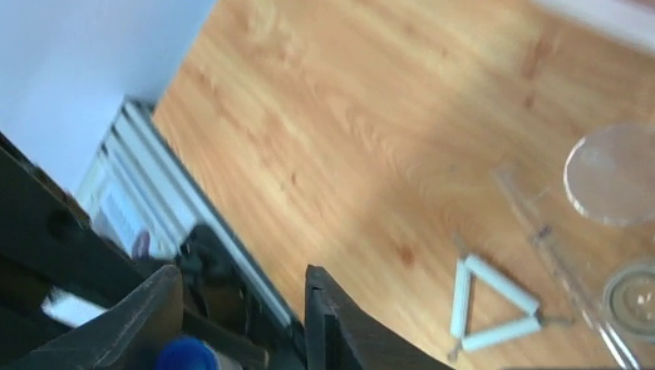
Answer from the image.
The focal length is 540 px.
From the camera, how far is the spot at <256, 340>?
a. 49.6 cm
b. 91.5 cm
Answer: a. 49.6 cm
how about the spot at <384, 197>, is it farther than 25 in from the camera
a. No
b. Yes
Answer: a. No
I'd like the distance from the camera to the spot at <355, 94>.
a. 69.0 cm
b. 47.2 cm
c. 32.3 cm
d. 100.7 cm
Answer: b. 47.2 cm
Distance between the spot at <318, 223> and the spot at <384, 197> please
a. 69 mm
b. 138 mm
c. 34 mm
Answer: a. 69 mm
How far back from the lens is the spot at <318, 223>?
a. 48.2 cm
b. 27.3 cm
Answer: a. 48.2 cm
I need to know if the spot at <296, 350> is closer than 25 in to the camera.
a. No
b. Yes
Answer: b. Yes
